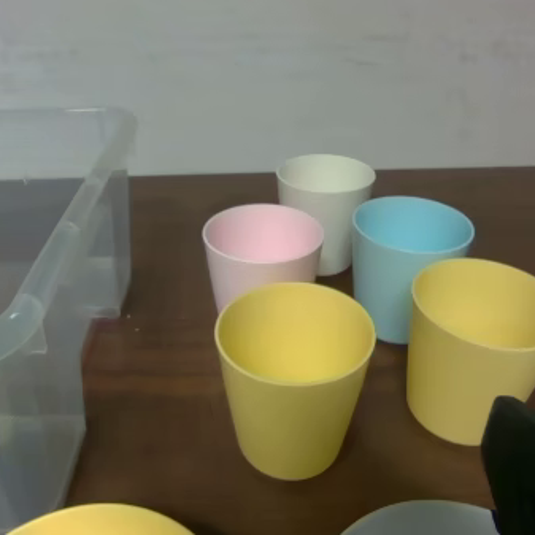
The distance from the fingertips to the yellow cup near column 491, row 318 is 25.1cm.
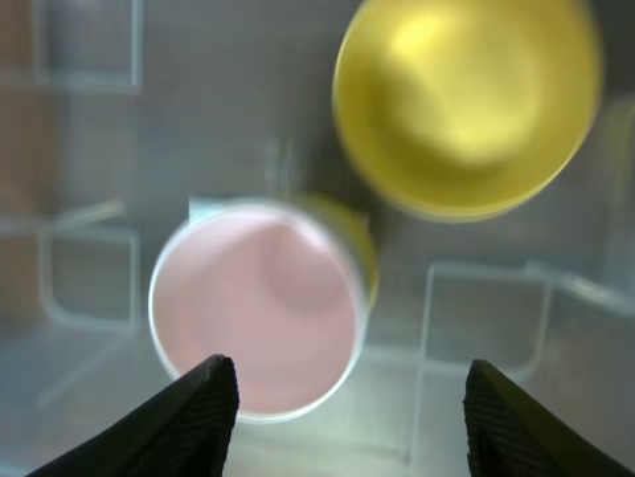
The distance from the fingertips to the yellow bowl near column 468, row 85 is 19.6cm.
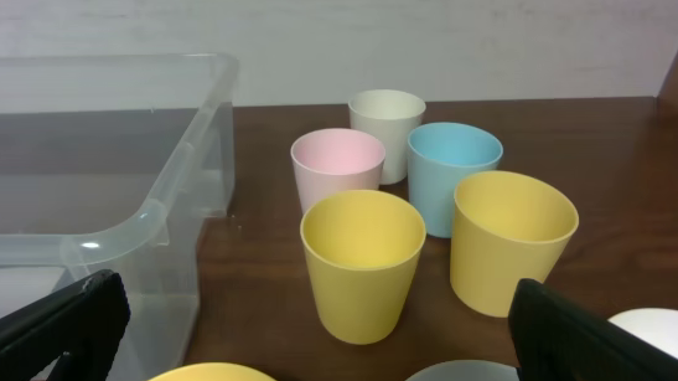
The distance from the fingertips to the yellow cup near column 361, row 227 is 19.1cm.
